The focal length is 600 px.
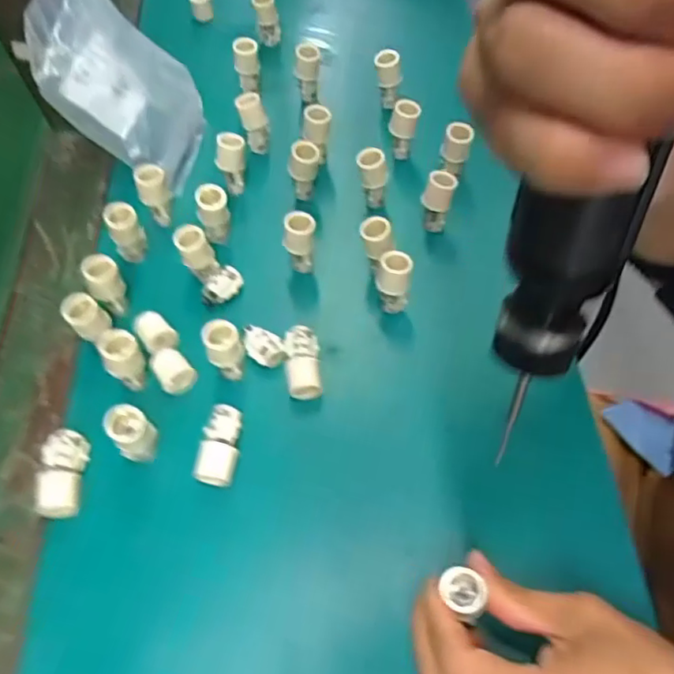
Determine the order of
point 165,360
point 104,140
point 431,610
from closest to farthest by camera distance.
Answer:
point 431,610 < point 165,360 < point 104,140

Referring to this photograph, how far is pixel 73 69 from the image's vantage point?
412 mm

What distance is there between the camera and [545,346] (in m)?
0.173

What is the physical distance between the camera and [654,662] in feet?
0.733

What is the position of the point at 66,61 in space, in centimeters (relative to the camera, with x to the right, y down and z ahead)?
(-17.6, -18.0, 40.8)

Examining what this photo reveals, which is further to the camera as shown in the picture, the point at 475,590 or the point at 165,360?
the point at 165,360

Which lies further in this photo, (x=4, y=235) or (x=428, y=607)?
(x=4, y=235)

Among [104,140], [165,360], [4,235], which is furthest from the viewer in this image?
[4,235]

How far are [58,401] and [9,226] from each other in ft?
1.303

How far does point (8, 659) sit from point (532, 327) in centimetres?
29.0

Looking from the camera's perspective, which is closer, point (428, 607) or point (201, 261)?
point (428, 607)

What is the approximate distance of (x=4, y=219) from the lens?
26.31 inches

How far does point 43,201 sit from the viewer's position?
458 millimetres

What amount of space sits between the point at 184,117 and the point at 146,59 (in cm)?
4.6

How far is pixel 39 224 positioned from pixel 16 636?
0.889 ft

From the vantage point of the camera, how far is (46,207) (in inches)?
17.93

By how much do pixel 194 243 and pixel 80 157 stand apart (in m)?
0.153

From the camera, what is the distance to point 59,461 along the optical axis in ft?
1.075

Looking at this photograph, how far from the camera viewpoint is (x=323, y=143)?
44.5 centimetres

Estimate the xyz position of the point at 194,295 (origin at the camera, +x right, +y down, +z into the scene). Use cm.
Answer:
(-10.1, -2.9, 43.7)

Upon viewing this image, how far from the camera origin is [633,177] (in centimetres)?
13.3

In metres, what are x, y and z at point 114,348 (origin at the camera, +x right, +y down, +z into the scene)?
(-0.122, 0.007, 0.337)
